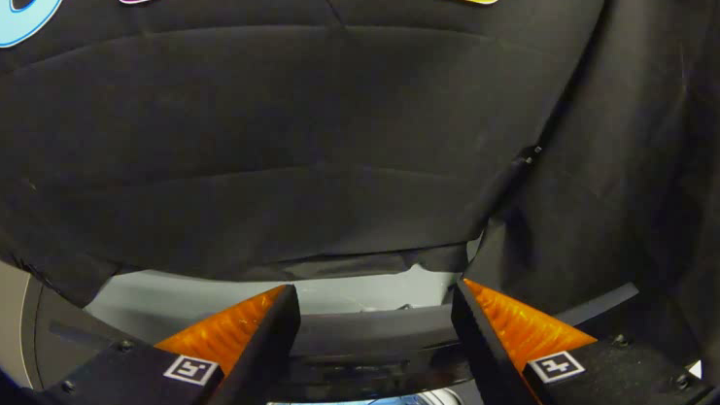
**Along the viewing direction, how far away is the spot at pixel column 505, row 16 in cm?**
44.1 centimetres.

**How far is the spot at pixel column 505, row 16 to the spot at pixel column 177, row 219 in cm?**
89.5 centimetres.

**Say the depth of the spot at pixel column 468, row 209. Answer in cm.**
92.3 centimetres.

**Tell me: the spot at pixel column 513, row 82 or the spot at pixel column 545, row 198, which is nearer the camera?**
The spot at pixel column 513, row 82.

